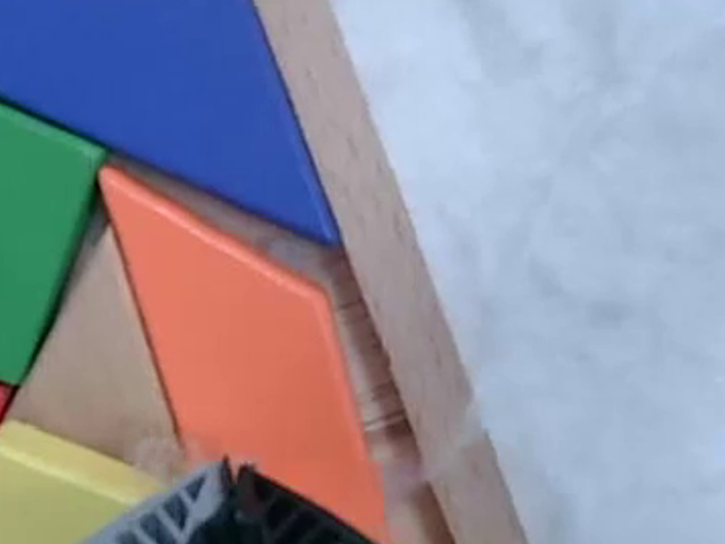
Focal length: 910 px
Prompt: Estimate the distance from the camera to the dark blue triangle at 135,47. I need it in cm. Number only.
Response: 12.2

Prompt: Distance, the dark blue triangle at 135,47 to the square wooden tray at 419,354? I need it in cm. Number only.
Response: 5.8

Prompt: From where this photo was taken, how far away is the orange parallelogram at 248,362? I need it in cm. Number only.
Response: 12.9

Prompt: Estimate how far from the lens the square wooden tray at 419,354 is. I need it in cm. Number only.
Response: 13.4

